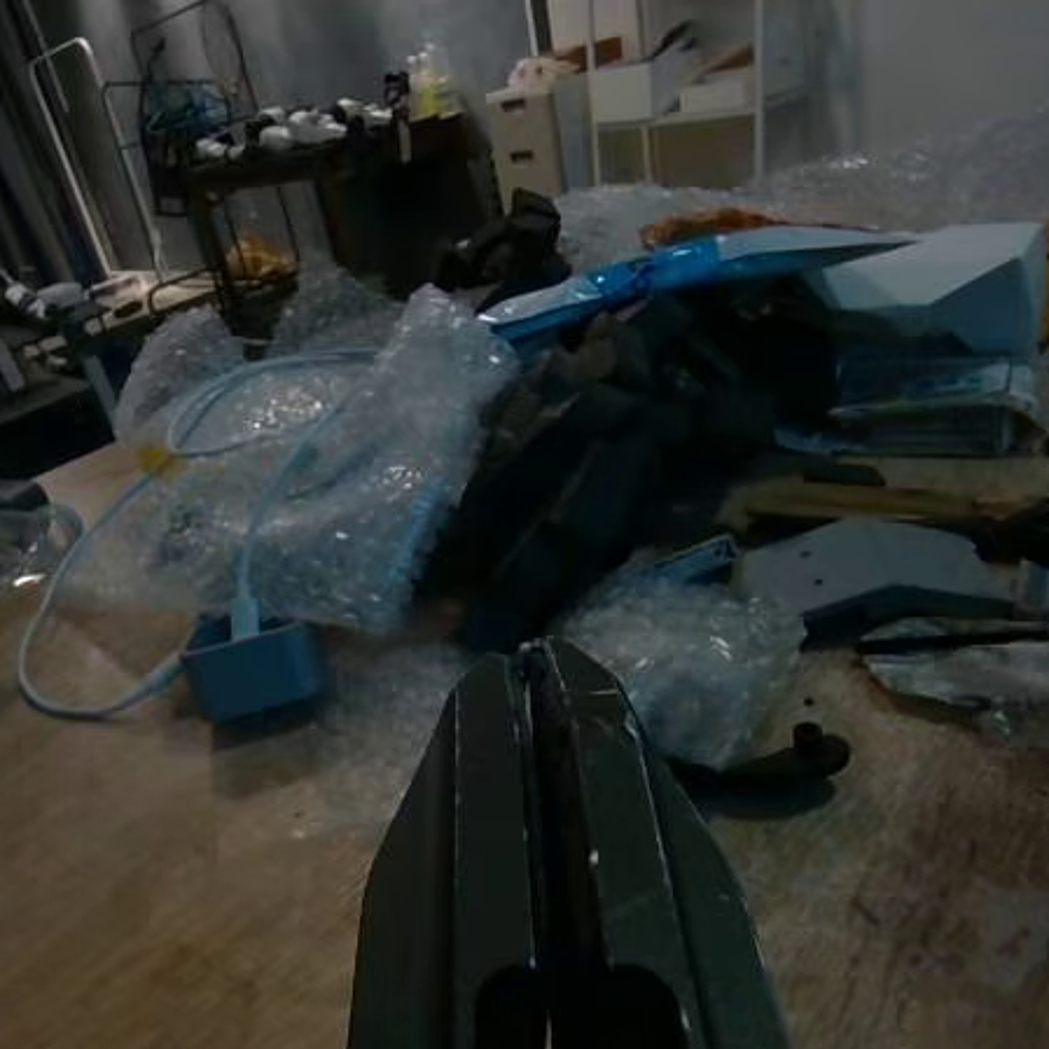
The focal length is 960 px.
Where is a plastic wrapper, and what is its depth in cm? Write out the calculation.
Location: (699, 655)
Edges: (560, 630), (777, 697)
Size in pixels = √((777 − 560)² + (697 − 630)²) = 227 px
True size ≈ 6.2 cm
Depth = focal length × true size / size in pixels = 960 × 6.2 / 227 = 26.2 cm
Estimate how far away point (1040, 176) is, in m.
0.493
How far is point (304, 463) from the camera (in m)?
0.352
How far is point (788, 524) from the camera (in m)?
0.374
